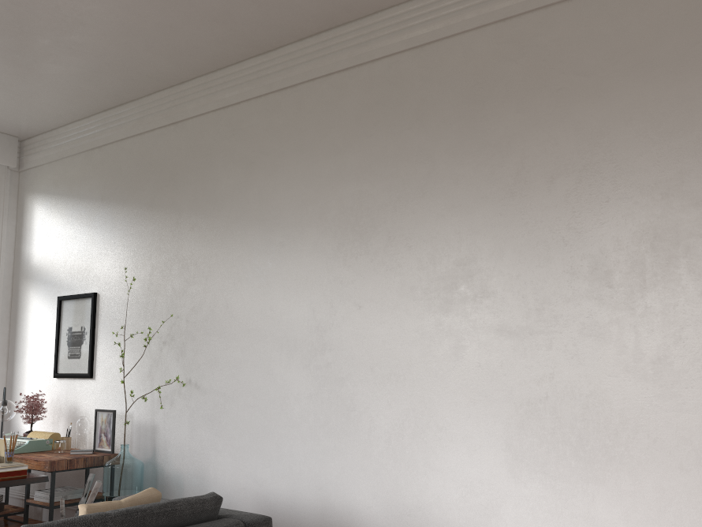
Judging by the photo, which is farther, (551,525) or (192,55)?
(192,55)

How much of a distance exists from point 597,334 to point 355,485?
193cm

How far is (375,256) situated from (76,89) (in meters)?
3.51

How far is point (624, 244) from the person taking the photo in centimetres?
380

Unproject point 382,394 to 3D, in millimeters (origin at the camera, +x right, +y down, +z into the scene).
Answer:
(213, 871, 4629)

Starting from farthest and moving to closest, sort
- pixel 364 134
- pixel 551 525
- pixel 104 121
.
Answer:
pixel 104 121
pixel 364 134
pixel 551 525

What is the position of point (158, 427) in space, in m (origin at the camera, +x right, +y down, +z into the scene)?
(-1.64, 1.41, 5.97)

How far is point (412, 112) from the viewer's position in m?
4.78

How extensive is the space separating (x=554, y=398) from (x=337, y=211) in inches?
80.9

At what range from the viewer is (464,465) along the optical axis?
4199mm

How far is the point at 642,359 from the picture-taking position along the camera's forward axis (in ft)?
12.0

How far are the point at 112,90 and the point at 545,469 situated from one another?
501 cm

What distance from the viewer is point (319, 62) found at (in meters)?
5.32

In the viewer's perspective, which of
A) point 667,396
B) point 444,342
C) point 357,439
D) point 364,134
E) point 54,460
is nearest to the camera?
point 667,396

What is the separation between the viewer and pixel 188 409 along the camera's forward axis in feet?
18.9

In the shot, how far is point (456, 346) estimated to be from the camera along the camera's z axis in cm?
434

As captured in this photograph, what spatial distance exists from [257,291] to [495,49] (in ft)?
8.15

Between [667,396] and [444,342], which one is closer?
[667,396]

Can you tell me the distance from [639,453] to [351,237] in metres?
2.35

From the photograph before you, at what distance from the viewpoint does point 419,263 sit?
459 centimetres

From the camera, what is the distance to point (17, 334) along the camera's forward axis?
755 centimetres

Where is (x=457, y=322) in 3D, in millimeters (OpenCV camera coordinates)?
(671, 369, 4359)

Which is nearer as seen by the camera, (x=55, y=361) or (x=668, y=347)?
(x=668, y=347)
